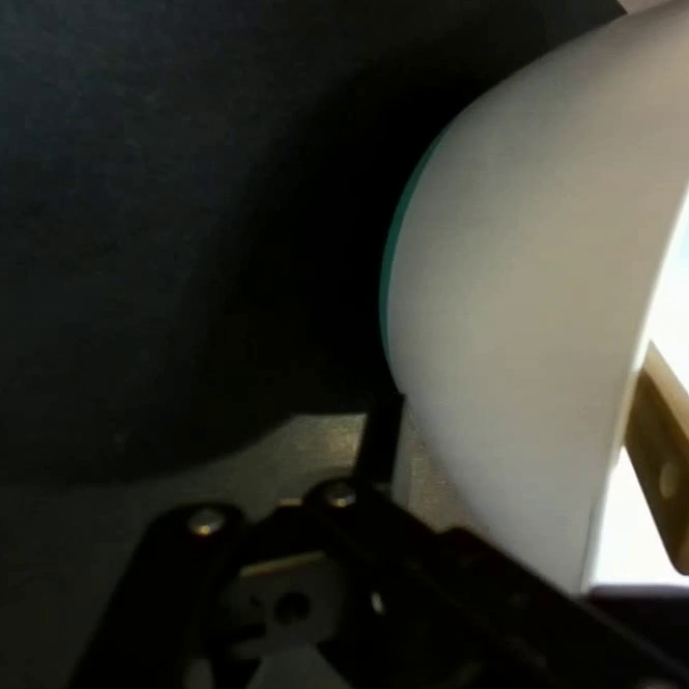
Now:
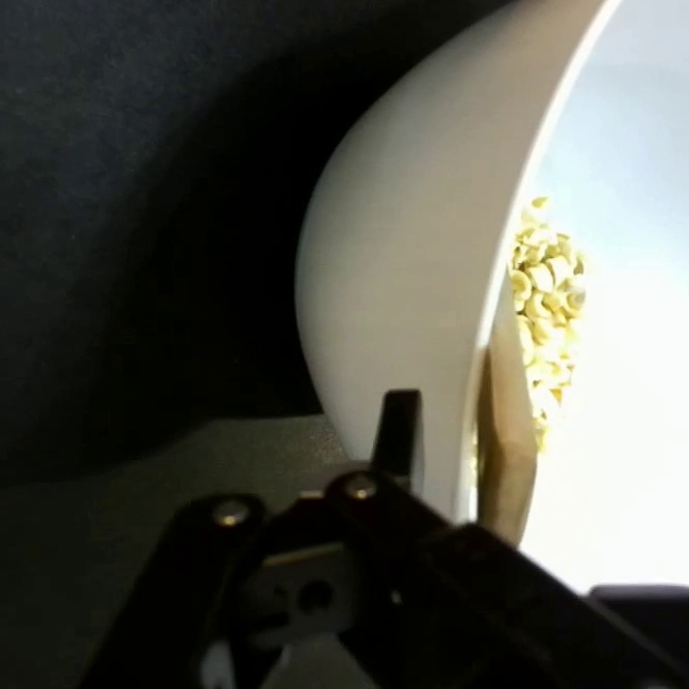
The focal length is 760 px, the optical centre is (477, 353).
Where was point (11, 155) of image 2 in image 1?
[140, 161]
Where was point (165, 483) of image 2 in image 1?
[251, 478]
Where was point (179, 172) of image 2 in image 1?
[282, 176]
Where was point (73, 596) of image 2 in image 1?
hidden
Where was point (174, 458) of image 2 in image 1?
[261, 454]
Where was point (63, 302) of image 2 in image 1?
[175, 303]
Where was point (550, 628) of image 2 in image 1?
on the gripper
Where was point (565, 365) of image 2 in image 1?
hidden
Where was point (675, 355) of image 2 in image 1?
out of view
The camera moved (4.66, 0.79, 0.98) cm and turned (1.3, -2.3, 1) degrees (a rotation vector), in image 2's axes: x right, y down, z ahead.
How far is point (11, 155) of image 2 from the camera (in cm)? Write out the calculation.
Same point in image 1: (140, 161)
Lens distortion: small
With the camera's turn undone = (140, 161) rotated by (-1.3, 2.3, -1) degrees = (175, 188)
Disparity in x = 175 - 11 = 164 px
Pixels from centre = 175 - 477 = -302 px
Depth = (focal length * move right - pixels from centre * move ahead) / disparity = (760 * 4.66 - (-302) * 0.98) / 164 = (3541.6 - (-295.96)) / 164 = 3837.56 / 164 = 23.4 cm
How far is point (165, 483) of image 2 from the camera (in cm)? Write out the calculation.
Same point in image 1: (251, 478)
Lens distortion: small
With the camera's turn undone = (251, 478) rotated by (-1.3, 2.3, -1) degrees = (285, 498)
Disparity in x = 285 - 165 = 120 px
Pixels from centre = 285 - 477 = -192 px
Depth = (focal length * move right - pixels from centre * move ahead) / disparity = (760 * 4.66 - (-192) * 0.98) / 120 = (3541.6 - (-188.16)) / 120 = 3729.76 / 120 = 31.1 cm
